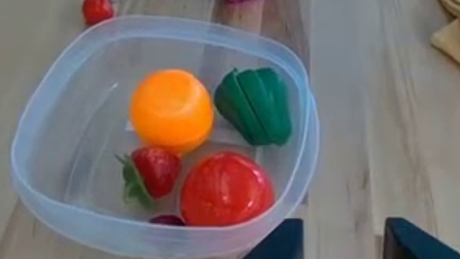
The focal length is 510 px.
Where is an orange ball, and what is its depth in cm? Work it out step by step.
Location: (170, 103)
Endpoints: (130, 111), (212, 111)
Size in pixels = 212 - 130 = 82 px
Actual size ≈ 5.0 cm
Distance = focal length * actual size / size in pixels = 510 * 5.0 / 82 = 31.1 cm
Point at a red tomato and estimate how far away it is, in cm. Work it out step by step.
Location: (225, 184)
Endpoints: (181, 188), (272, 188)
Size in pixels = 272 - 181 = 91 px
Actual size ≈ 5.1 cm
Distance = focal length * actual size / size in pixels = 510 * 5.1 / 91 = 28.6 cm
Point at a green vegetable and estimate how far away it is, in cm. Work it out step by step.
Location: (250, 95)
Endpoints: (248, 71), (255, 143)
Size in pixels = sqrt((255 - 248)^2 + (143 - 71)^2) = 72 px
Actual size ≈ 4.9 cm
Distance = focal length * actual size / size in pixels = 510 * 4.9 / 72 = 34.7 cm
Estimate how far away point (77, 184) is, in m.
0.320
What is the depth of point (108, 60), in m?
0.389
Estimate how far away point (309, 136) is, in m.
0.366
